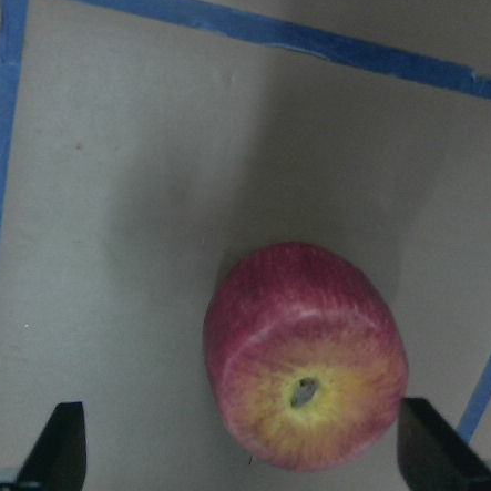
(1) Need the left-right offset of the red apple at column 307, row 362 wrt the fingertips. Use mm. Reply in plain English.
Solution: For the fingers to line up with the red apple at column 307, row 362, the hand should shift 23 mm to the right.
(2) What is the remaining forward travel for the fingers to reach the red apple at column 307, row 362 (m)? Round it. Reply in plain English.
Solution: Projected onto the approach axis, the distance from the fingertips to the red apple at column 307, row 362 comes to 0.01 m.
